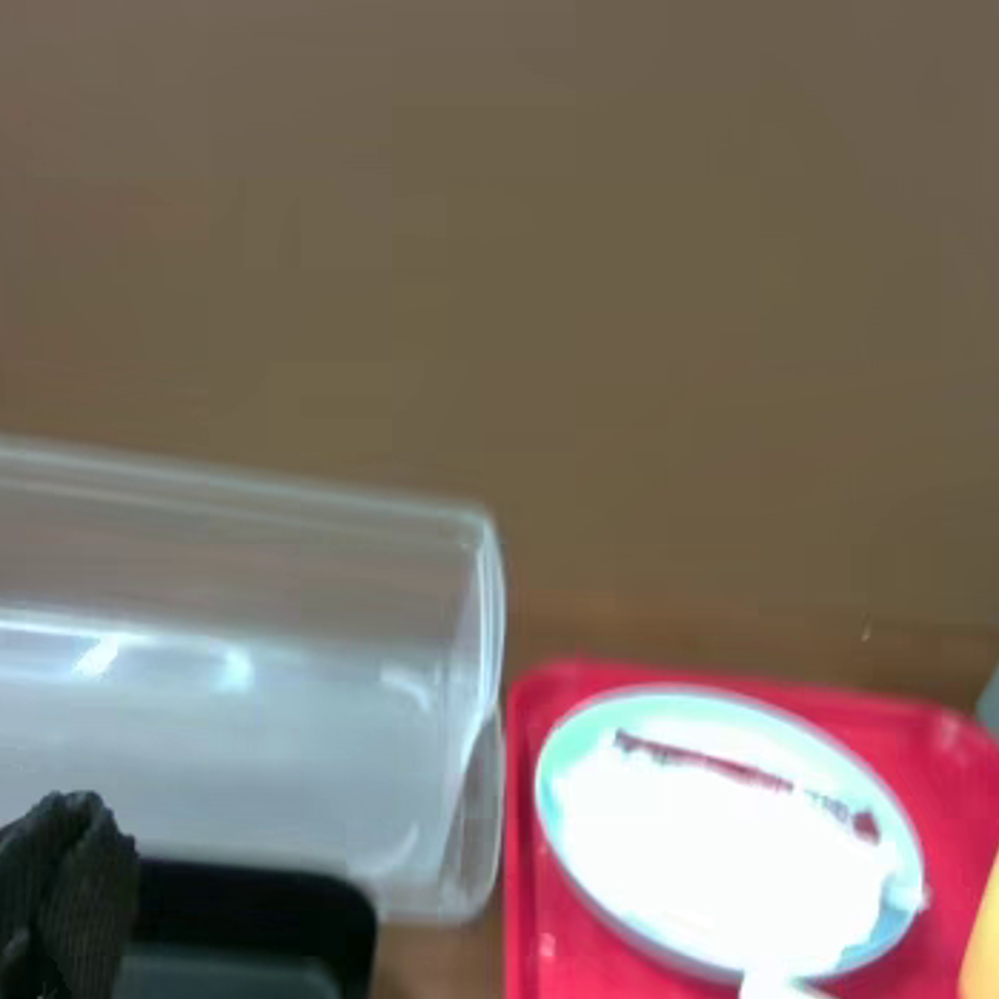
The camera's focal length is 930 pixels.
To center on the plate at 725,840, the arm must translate right.
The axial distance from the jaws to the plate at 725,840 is 26.4 cm.
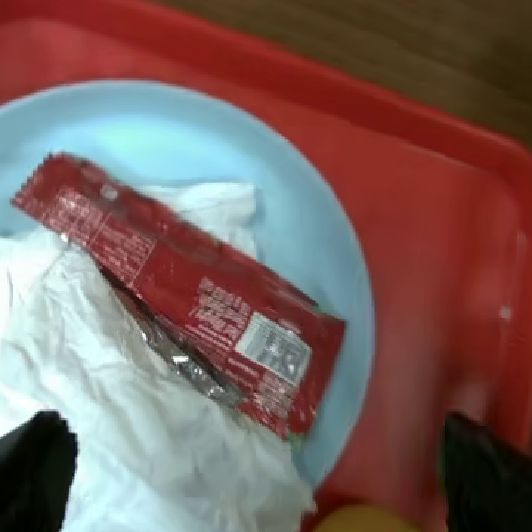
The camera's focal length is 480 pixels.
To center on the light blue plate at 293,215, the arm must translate right.
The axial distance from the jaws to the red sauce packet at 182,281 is 8.8 cm.
